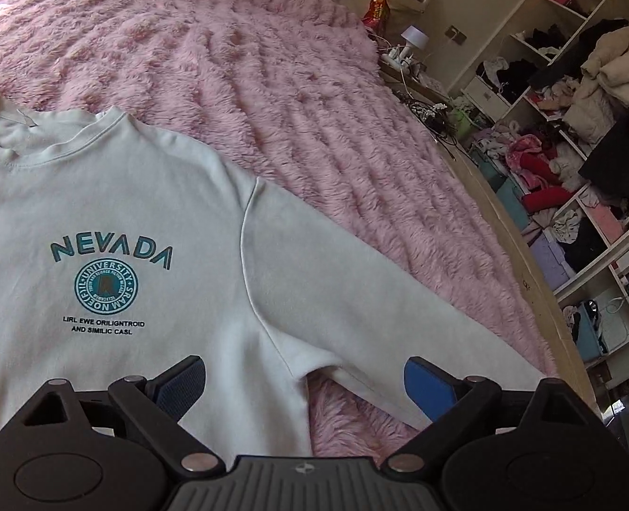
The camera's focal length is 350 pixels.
* **the pink fluffy blanket at (255, 57) z-depth (inches):** 25.3
* **the pale mint sweatshirt at (123, 207) compared to the spot at (550, 346), nearer:** pale mint sweatshirt at (123, 207)
* **depth reading for the spot at (502, 139) (inches):** 77.3
* **nearer the camera, the spot at (85, 42) or the spot at (326, 69):** spot at (85, 42)
* **greater camera distance (the spot at (52, 44), the spot at (183, 306)):** spot at (52, 44)
* **the pale mint sweatshirt at (123, 207) to the pink fluffy blanket at (255, 57) dist (inches):** 21.3
* **distance from the spot at (502, 139) to the spot at (550, 346) (inches):** 69.8
* **the spot at (355, 449) camera distance (inches):** 8.9
